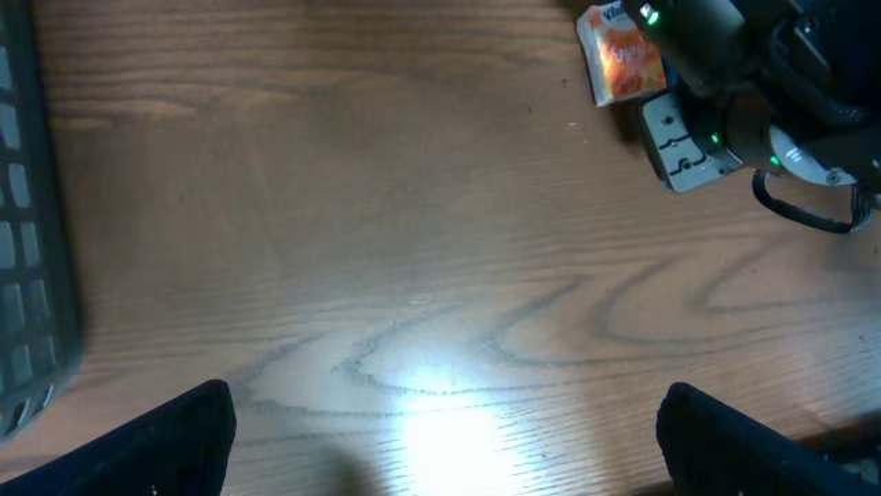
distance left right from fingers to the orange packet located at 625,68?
right by 14.1 cm
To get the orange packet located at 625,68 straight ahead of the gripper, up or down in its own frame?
up
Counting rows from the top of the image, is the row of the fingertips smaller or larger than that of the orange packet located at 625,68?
larger
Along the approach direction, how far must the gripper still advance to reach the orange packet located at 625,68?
30.0 cm
